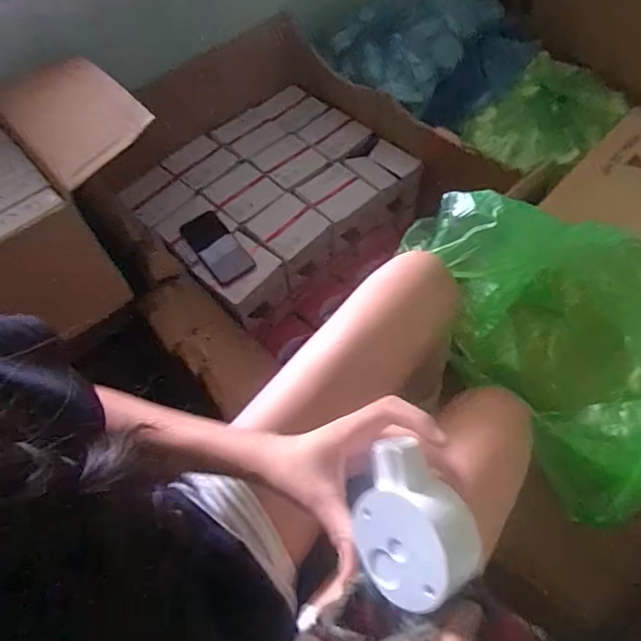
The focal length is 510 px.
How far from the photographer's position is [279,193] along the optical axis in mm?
1041

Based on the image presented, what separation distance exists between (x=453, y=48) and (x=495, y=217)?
2.041 ft

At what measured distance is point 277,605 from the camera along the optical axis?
443 millimetres

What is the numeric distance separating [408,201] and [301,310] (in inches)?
12.81

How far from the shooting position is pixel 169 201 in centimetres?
103.6

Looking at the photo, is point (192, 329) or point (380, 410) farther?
point (192, 329)

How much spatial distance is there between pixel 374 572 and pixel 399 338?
27.1cm

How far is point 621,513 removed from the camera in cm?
55.2

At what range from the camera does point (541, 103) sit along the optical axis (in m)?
0.99

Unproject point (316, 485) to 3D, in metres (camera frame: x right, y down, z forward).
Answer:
(-0.003, 0.107, 0.333)

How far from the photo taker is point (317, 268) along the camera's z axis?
104.3 cm

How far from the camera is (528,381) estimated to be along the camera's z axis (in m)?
0.69

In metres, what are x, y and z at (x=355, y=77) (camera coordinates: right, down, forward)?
(0.069, -0.483, 1.014)

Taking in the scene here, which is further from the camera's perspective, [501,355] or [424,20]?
[424,20]

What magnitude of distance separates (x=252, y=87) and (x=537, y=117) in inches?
23.46

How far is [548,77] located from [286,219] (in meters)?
0.58

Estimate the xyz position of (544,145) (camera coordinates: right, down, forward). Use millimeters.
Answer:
(411, -321, 938)

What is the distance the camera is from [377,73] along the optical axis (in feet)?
3.30

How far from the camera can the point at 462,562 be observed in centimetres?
27.7

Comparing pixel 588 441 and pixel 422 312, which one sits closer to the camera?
pixel 422 312

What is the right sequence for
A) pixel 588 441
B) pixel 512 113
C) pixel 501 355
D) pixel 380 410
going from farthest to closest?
pixel 512 113
pixel 501 355
pixel 588 441
pixel 380 410

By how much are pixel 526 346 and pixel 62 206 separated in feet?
2.14

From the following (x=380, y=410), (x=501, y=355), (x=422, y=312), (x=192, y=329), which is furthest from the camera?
(x=192, y=329)
